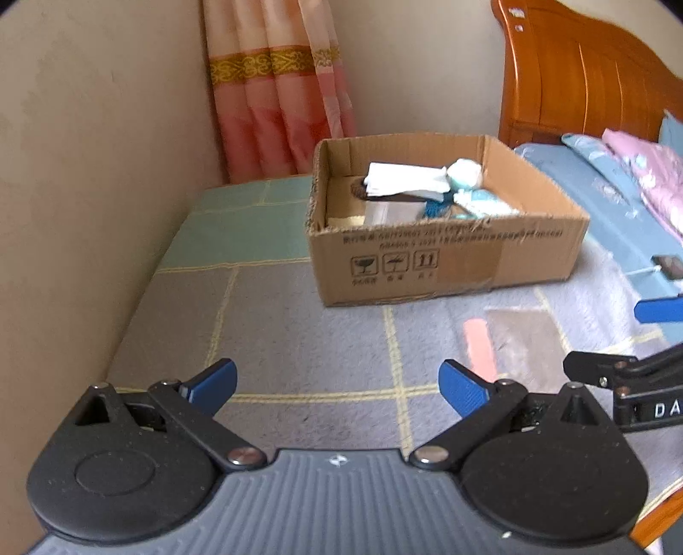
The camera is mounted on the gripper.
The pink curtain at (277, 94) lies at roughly 596 millimeters from the camera.
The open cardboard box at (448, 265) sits 242 millimeters from the camera.
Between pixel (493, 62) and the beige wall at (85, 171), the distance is 1268 millimeters.
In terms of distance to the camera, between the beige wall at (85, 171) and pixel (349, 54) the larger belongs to pixel (349, 54).
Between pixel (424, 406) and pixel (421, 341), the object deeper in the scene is pixel (421, 341).
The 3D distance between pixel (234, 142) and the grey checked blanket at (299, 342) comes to 575 millimeters.
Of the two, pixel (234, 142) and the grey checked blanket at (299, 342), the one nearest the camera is the grey checked blanket at (299, 342).
